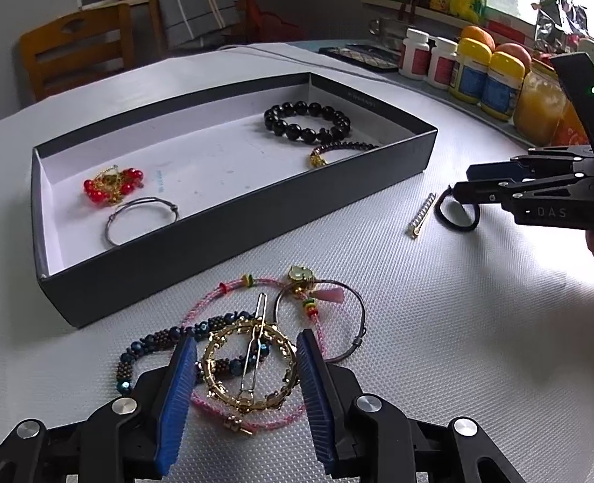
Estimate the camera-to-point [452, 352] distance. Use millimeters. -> 153 millimetres
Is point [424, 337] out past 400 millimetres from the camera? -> nope
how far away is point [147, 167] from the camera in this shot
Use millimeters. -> 245 millimetres
